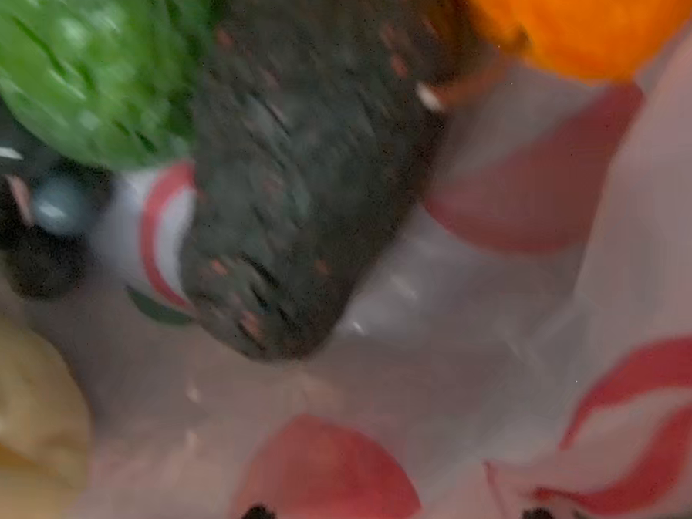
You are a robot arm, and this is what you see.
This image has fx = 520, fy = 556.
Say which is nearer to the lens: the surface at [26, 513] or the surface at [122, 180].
the surface at [26, 513]
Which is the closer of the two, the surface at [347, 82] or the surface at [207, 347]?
the surface at [347, 82]
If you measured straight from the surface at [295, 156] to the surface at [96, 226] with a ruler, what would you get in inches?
3.6 inches
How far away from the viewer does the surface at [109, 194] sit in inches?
5.9 inches
